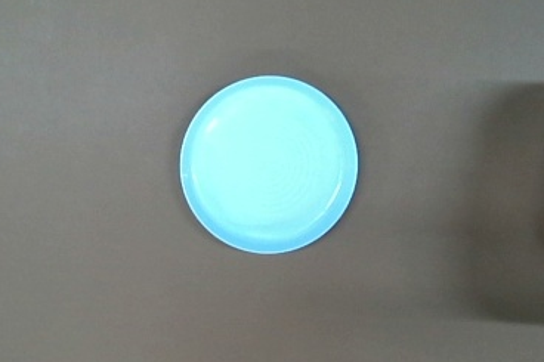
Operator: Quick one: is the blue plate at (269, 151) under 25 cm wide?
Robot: yes
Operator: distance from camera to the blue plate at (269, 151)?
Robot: roughly 23.9 in
